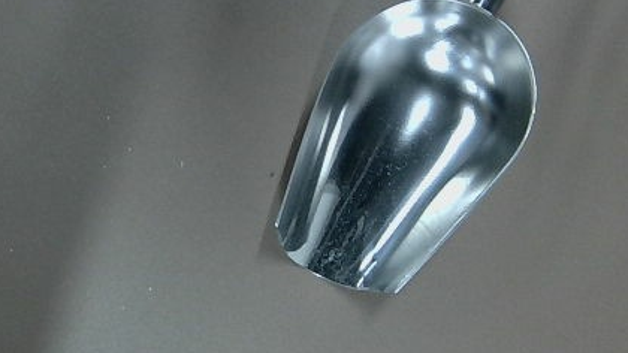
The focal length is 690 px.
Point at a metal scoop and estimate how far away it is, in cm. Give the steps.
Location: (420, 117)
Endpoints: (396, 6), (531, 118)
Size in the image = sqrt((531 - 396)^2 + (118 - 6)^2) = 175 px
True size: about 8.1 cm
Depth = focal length * true size / size in the image = 690 * 8.1 / 175 = 31.9 cm
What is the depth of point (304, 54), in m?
0.354
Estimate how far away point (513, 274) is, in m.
0.360
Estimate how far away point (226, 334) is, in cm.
34.7
